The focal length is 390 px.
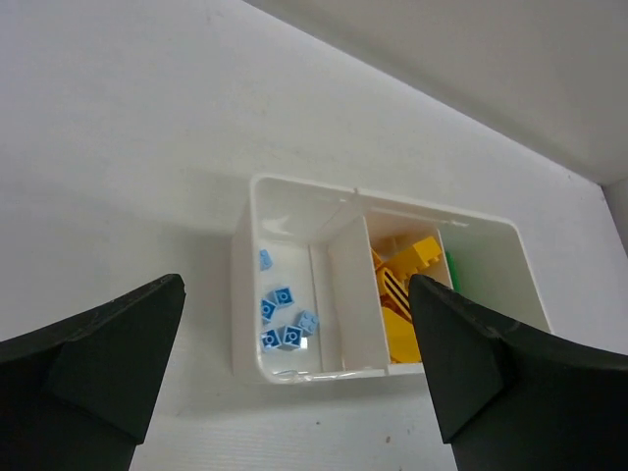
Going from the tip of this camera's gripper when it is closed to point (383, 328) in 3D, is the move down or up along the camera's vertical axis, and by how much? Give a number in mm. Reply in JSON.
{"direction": "down", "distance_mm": 50}

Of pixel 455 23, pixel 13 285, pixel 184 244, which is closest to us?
pixel 13 285

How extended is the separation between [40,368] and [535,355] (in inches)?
3.66

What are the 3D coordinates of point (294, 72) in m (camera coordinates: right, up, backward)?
(-0.027, 0.210, -0.475)

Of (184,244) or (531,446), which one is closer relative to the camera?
(531,446)

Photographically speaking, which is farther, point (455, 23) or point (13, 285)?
point (455, 23)

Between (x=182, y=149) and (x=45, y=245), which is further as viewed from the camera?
(x=182, y=149)

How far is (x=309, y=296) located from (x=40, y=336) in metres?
0.272

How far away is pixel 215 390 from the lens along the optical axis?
0.284 m

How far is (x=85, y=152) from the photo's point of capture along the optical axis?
0.312 metres

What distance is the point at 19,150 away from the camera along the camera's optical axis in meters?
0.288

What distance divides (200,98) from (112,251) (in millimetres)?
186

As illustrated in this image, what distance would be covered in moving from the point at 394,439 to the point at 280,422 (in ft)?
0.363

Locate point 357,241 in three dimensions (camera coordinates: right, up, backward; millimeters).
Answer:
(36, -1, -335)

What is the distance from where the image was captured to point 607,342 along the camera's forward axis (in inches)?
21.89

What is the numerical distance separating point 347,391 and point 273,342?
81mm

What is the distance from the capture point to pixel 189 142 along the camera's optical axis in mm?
361

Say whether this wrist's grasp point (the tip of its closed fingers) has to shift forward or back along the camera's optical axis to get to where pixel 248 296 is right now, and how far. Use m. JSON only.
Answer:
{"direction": "forward", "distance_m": 0.101}

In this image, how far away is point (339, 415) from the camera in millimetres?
321

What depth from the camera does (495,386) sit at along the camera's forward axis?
0.082m

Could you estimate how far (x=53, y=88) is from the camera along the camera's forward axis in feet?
1.053

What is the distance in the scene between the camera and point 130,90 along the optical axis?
35.5 cm

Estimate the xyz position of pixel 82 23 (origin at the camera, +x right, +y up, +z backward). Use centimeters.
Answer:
(-22.2, 20.8, -36.2)

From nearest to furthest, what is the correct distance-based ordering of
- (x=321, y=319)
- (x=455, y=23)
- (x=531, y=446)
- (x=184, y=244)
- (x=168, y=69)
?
(x=531, y=446) → (x=184, y=244) → (x=321, y=319) → (x=168, y=69) → (x=455, y=23)

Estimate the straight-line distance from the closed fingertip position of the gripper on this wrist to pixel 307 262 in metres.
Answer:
0.216

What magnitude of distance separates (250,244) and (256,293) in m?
0.036

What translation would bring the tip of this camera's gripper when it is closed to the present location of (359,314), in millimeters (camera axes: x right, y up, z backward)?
(42, -45, -173)
